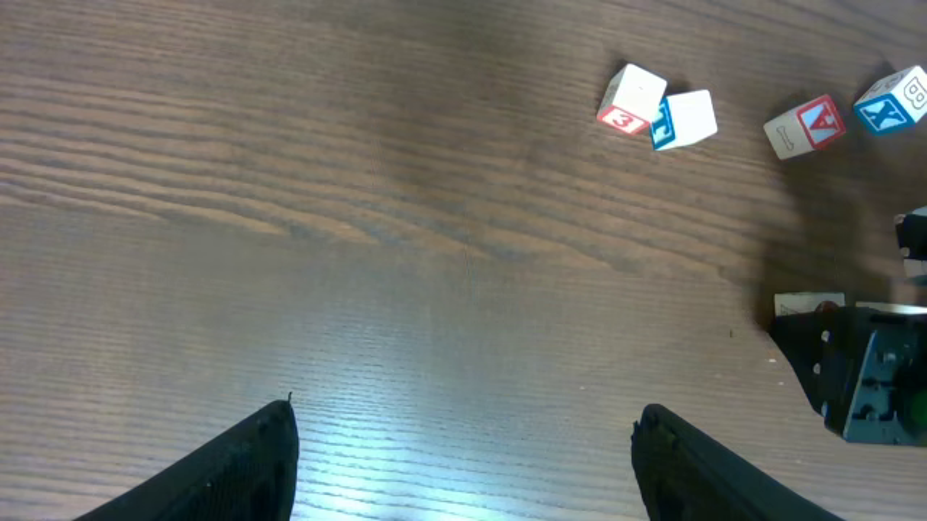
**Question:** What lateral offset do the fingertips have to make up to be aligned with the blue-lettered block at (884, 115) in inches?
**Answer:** Roughly 11.9 in right.

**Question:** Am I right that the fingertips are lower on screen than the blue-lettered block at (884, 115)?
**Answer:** Yes.

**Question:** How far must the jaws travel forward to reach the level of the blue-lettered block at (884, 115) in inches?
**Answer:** 11.0 in from the fingertips.

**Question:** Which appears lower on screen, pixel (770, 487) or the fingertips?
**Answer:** Pixel (770, 487) is lower in the shot.

